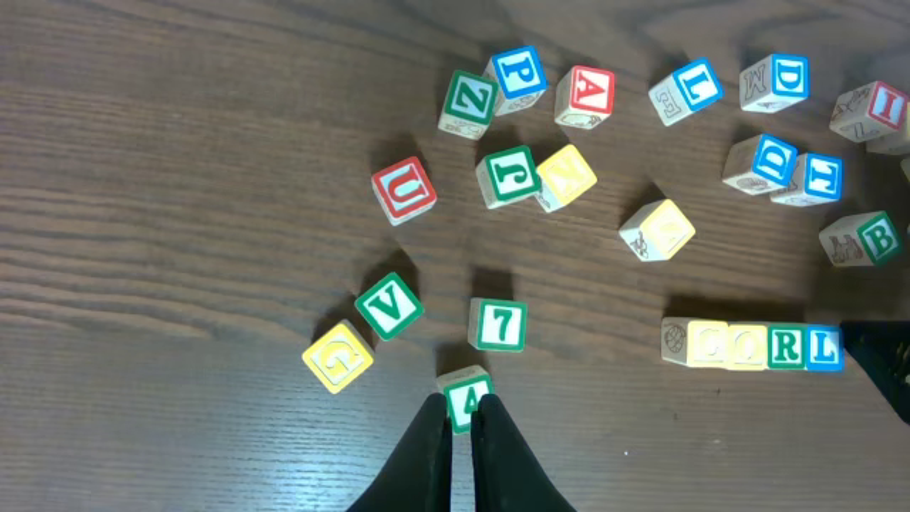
- If this photo were mirrored horizontally, would the yellow cube at pixel (339, 354) appear to the left or right of the blue-edged cube at pixel (759, 165)?
A) right
B) left
- A) right
- If the green cube at pixel (390, 306) had been mistakenly moved to exactly where the blue-edged cube at pixel (759, 165) is, which way would it need to go back in the image, right or left?
A) right
B) left
- B) left
- Scanning upward from the bottom edge of the image, which of the blue-edged cube at pixel (759, 165) or the green cube at pixel (390, 306) do you hit last?
A) the green cube
B) the blue-edged cube
- B) the blue-edged cube
